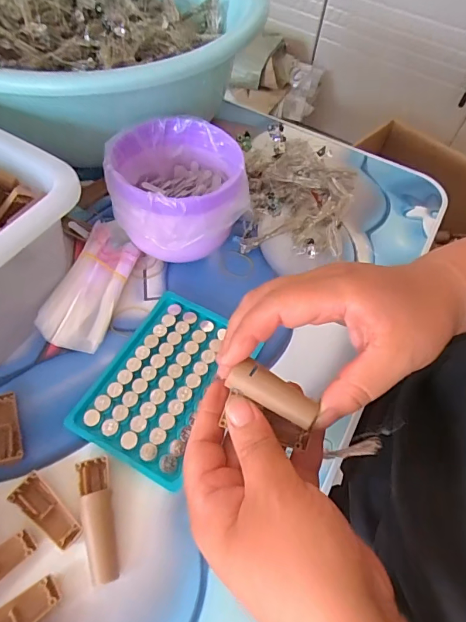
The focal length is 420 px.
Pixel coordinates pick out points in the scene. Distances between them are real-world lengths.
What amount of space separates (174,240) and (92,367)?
0.383 feet

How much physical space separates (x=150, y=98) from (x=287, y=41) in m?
0.808

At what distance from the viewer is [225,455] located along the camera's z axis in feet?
0.748

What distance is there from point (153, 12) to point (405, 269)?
0.499 meters

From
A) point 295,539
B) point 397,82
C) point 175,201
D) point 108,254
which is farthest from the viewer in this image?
point 397,82

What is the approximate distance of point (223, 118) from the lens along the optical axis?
0.509 meters

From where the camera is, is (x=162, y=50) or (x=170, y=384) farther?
(x=162, y=50)

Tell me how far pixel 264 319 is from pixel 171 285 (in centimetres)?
16.8

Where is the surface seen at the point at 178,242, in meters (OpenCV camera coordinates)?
(-0.044, -0.054, 0.332)

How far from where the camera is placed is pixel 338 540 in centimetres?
17.3

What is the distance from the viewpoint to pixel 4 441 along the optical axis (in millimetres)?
285

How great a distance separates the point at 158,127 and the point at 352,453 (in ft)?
0.973

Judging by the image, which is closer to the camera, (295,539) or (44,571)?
(295,539)

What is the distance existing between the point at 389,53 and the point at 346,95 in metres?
0.133

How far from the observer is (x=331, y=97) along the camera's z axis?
104.2cm

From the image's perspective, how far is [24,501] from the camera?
26.4cm

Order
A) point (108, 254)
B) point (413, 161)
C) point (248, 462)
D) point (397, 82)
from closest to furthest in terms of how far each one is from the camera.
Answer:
point (248, 462), point (108, 254), point (413, 161), point (397, 82)

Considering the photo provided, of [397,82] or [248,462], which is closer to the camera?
[248,462]

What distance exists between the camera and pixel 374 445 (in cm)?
25.3

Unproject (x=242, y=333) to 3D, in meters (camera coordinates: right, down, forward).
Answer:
(0.005, 0.011, 0.218)

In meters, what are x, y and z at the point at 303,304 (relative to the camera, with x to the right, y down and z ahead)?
(0.036, -0.003, 0.215)

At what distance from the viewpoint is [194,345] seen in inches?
13.01

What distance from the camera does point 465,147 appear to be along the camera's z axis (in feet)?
3.245
